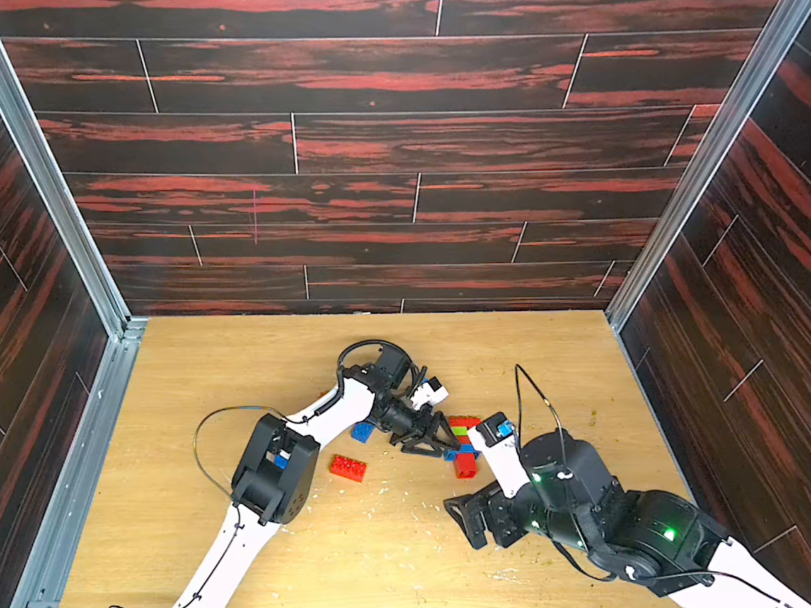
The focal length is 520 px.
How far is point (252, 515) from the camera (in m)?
0.69
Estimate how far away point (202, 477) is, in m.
0.68
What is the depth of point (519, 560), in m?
0.88
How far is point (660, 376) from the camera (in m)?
1.10
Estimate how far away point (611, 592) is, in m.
0.85
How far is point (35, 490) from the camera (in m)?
0.95
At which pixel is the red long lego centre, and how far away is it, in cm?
(342, 466), 96.7 cm
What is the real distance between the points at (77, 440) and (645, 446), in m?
1.15
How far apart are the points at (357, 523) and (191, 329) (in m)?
0.62
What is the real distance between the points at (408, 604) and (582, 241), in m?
0.80
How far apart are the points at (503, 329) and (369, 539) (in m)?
0.60
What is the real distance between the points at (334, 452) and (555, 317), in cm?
64.2
